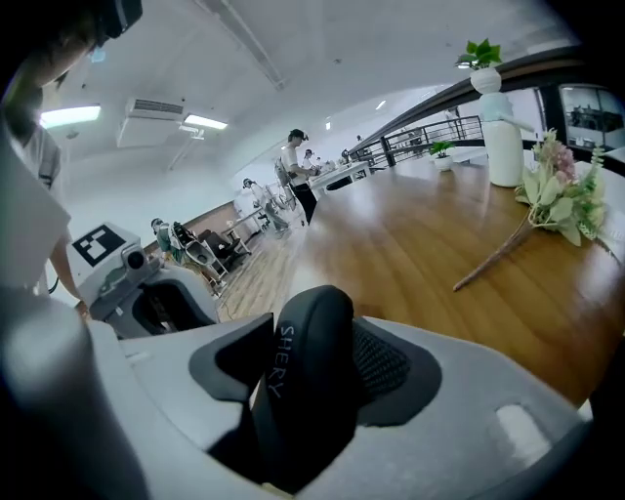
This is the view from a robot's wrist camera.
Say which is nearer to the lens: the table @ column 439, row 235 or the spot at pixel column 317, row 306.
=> the spot at pixel column 317, row 306
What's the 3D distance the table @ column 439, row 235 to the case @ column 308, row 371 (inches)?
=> around 8.6 in
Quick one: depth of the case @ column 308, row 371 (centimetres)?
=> around 7.2 cm
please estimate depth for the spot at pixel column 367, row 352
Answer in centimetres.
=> around 7.2 cm
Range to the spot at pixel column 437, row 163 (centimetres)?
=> around 34.4 cm
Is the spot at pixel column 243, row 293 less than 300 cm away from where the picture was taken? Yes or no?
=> yes
